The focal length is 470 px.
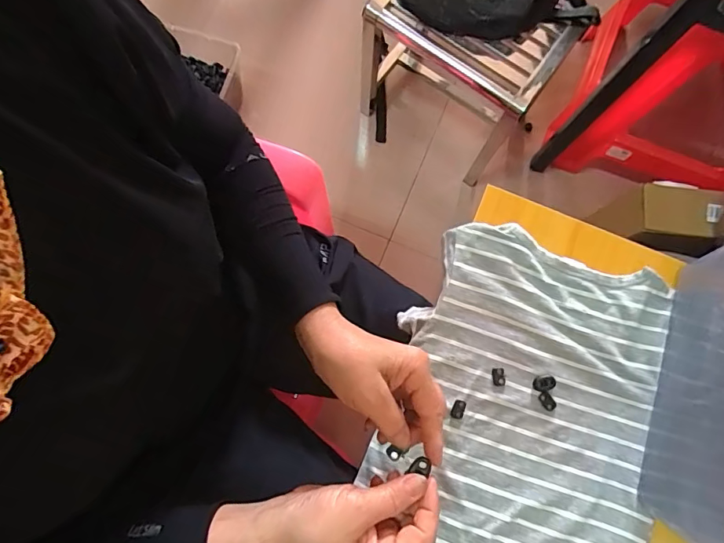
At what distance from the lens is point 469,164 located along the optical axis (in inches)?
41.33

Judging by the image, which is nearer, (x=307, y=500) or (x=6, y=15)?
(x=6, y=15)

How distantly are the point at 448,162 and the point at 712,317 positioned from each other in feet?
2.273

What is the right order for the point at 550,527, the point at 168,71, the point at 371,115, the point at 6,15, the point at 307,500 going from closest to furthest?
the point at 6,15
the point at 168,71
the point at 307,500
the point at 550,527
the point at 371,115

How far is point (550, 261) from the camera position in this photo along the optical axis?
49.0cm

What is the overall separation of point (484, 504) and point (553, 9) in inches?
30.38

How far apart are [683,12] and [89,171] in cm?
70.2

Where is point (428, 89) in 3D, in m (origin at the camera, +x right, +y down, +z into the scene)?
(0.151, -0.414, 1.057)

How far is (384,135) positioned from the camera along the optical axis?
105.9cm

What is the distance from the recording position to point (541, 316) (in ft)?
1.561

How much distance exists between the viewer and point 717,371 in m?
0.459

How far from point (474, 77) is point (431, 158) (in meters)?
0.334

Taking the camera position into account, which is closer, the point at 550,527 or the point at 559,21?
the point at 550,527

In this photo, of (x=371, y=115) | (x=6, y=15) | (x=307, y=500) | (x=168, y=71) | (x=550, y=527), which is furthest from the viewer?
(x=371, y=115)

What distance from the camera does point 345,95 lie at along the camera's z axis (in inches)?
42.88

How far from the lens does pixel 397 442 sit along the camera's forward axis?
0.362 metres

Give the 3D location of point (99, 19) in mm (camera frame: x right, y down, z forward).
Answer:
(-125, -120, 222)

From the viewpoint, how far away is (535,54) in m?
0.773

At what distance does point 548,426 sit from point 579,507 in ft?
0.254

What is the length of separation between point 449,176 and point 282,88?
47.1 centimetres

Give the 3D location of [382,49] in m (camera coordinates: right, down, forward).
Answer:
(0.045, -0.499, 1.044)

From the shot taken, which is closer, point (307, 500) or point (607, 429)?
point (307, 500)

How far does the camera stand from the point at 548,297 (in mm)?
479
